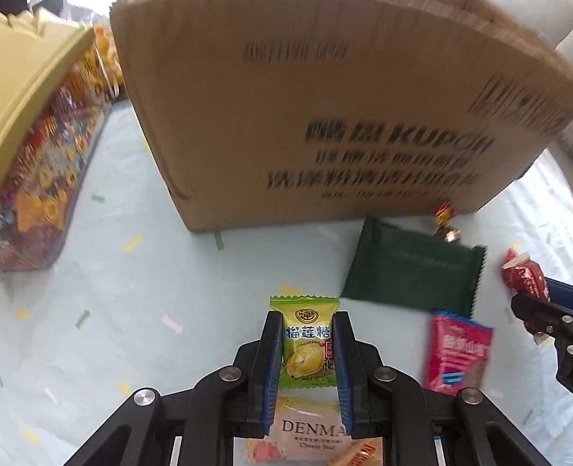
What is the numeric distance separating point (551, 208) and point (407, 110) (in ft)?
0.914

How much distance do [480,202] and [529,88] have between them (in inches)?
4.81

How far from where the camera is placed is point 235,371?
75 mm

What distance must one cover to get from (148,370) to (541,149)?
27.5cm

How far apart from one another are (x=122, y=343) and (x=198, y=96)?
0.145 metres

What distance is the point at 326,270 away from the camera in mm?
176

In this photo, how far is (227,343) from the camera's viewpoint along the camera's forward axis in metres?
0.153

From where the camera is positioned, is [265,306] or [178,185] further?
[265,306]

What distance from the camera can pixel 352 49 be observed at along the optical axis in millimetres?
76

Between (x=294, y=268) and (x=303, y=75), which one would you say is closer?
(x=303, y=75)

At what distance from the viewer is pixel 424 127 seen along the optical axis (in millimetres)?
110

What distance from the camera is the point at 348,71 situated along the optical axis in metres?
0.083

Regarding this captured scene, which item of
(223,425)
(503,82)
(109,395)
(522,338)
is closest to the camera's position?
(223,425)

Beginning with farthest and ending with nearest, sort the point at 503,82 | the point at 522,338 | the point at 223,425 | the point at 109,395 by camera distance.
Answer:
the point at 522,338 > the point at 109,395 > the point at 503,82 > the point at 223,425

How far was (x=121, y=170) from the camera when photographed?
0.668 ft

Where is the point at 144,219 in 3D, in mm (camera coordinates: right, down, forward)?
(-100, -11, 185)

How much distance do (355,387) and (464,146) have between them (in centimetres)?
12.6

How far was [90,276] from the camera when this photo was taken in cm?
16.3

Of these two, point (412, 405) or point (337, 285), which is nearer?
point (412, 405)

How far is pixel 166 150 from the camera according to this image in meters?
0.108

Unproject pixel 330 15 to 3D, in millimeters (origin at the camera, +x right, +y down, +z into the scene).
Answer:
(11, -63, 64)

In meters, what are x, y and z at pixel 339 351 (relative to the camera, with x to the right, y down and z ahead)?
(0.017, 0.038, 0.086)

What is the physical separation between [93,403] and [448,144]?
25.1cm
